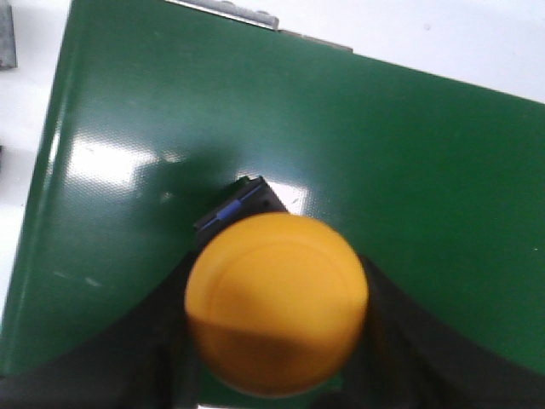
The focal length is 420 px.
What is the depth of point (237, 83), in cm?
16.5
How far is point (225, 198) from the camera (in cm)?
16.5
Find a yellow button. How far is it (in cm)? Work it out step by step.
Location: (277, 293)
Endpoints: (187, 287), (362, 322)
Size in the image = sqrt((362 - 187)^2 + (322 - 287)^2) = 178 px
Real size ≈ 4.1 cm
Distance from the camera = focal length * real size / size in the image = 420 * 4.1 / 178 = 9.7 cm
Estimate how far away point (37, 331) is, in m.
0.15
